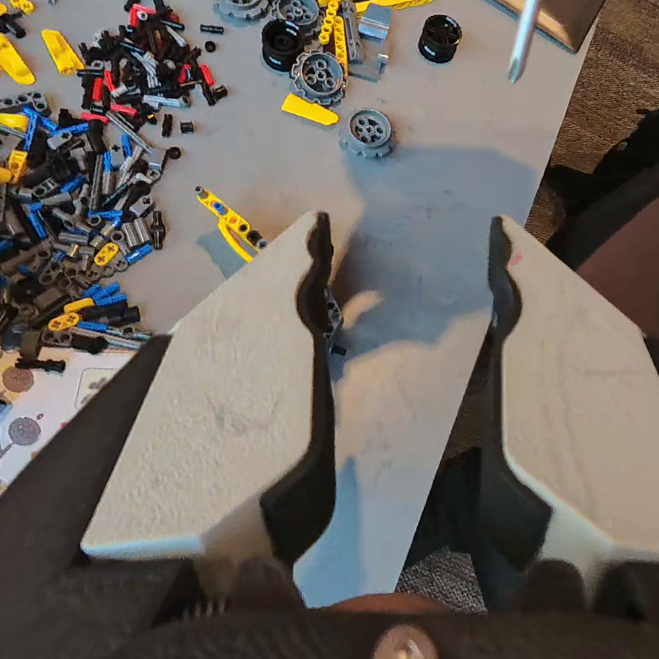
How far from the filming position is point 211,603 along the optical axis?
0.240 ft

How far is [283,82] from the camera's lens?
1.305ft

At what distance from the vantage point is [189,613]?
0.069 meters

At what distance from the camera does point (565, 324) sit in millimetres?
90

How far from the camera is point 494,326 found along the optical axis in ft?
1.213

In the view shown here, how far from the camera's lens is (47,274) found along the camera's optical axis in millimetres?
345

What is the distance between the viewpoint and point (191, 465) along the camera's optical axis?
3.05 inches

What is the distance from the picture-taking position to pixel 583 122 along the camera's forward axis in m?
1.206

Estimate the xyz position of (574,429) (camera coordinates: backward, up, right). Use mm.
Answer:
(-74, -13, 34)

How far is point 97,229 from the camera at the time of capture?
0.356 meters

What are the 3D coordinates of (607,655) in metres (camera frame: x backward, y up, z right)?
(-0.050, -0.029, 0.026)
